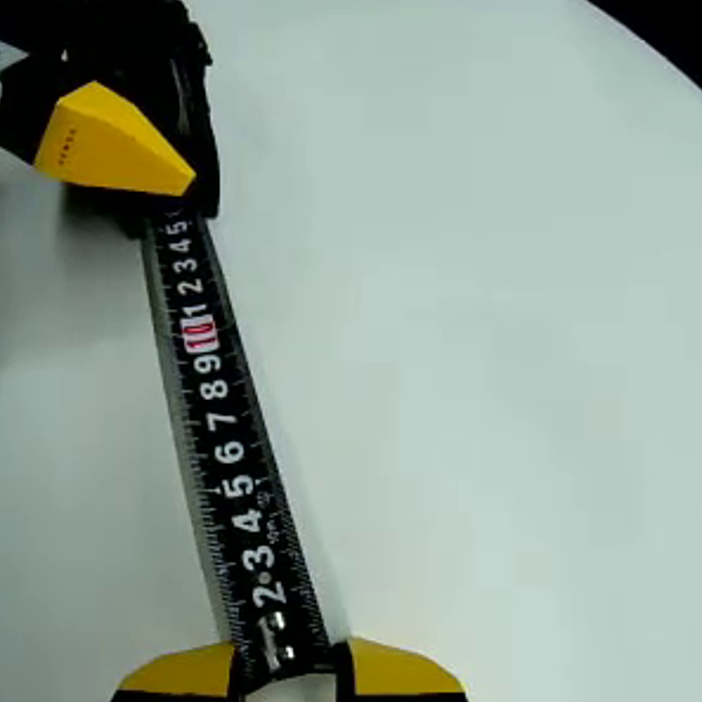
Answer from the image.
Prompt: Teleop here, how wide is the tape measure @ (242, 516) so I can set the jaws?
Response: Approx. 0.023 m

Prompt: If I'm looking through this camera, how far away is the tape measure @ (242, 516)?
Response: Approx. 0.121 m

